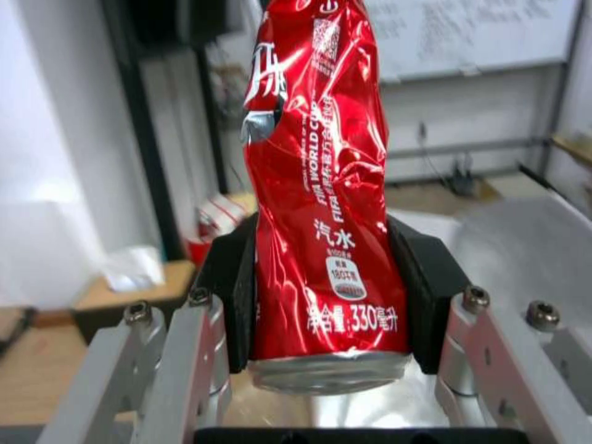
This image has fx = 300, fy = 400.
Taking depth into account, the point at (511,129) and the point at (478,81) are 1.6 ft apart.
A string stretched from the point at (425,90) to the point at (511,95) would measure 2.3 ft.
The scene depth at the point at (478,81) is 7.6 ft.
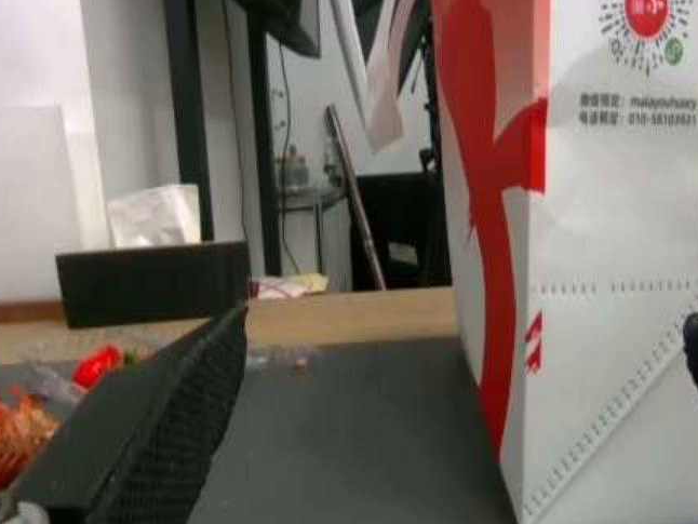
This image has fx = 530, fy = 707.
Taking depth into account, the point at (380,233) and the point at (291,510) are 8.0 ft apart.
A string stretched from the point at (531,518) to the point at (122,273) would measure 2.1 ft.
The scene depth at the point at (531,518) is 0.8 ft.
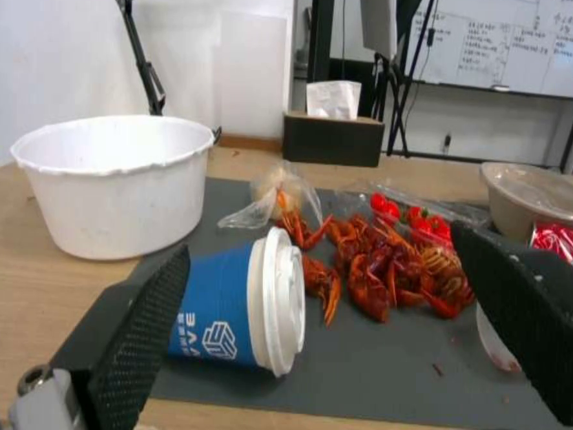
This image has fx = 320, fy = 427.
Taking depth into account, the point at (371,61) and the point at (172,70) are 6.5 ft apart.
A string stretched from the point at (40,316) to the point at (246,292) would measure 0.7 ft.
The scene depth at the paper cup at (241,307) is 0.7 ft.
